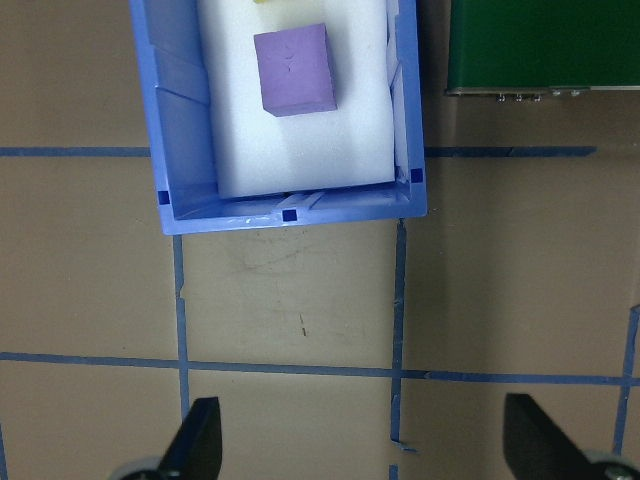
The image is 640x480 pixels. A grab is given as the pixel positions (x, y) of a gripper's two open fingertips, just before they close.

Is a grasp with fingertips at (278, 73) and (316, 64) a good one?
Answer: No

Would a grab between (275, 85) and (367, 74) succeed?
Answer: No

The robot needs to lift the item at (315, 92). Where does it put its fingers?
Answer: [[253, 81], [344, 68]]

